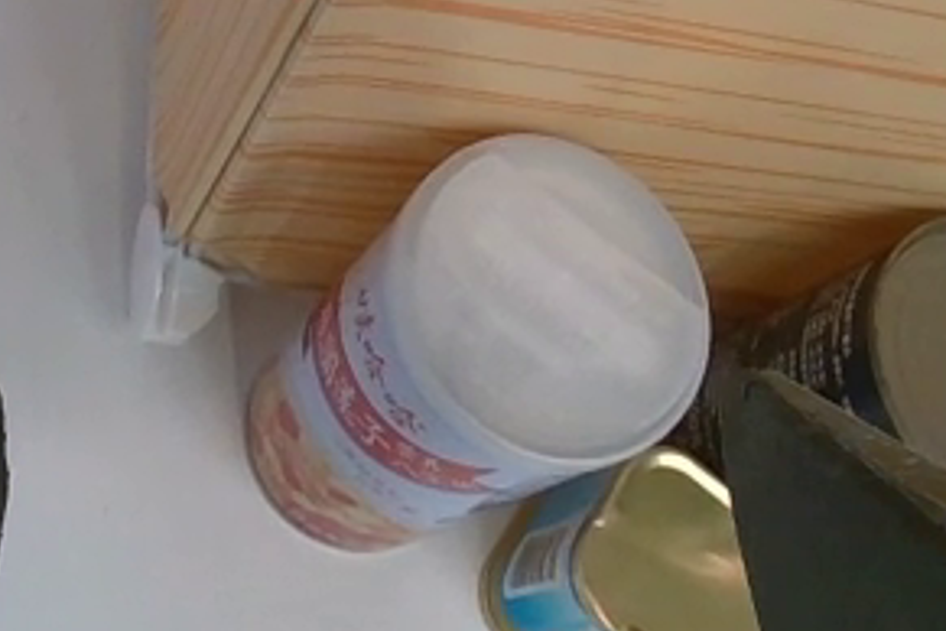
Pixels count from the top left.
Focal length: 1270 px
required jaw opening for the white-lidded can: 6.0 cm
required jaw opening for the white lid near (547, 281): 6.5 cm
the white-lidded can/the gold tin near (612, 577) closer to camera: The white-lidded can
